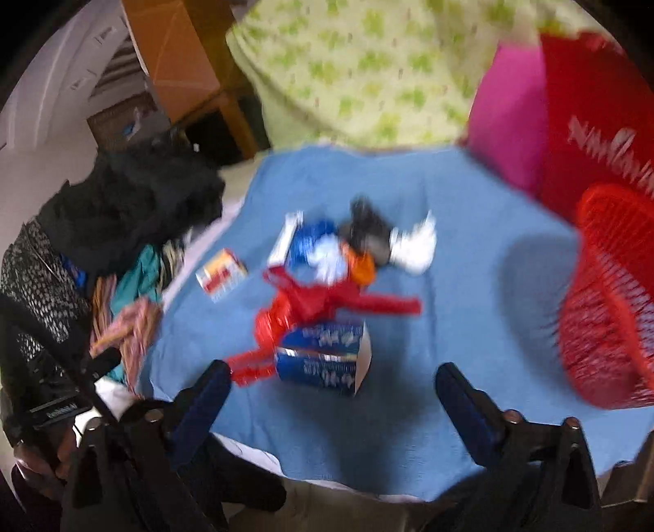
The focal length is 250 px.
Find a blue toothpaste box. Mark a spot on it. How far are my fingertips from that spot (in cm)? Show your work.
Where the fingertips would meet: at (333, 358), depth ≈ 12.9 cm
Blue toothpaste box: at (305, 353), depth ≈ 25.9 cm
Forward = object depth - fingertip depth = 25.9 - 12.9 = 13.0 cm
Right of the fingertips ≈ -2.8 cm
Down from the fingertips ≈ 3.2 cm
Straight-line distance = √(forward² + right² + down²) = √(13.0² + (-2.8)² + 3.2²) = 13.7 cm
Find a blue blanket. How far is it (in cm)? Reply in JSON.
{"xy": [491, 290], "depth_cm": 27.5}
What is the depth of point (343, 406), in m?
0.246
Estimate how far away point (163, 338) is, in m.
0.422
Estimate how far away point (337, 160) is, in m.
0.679
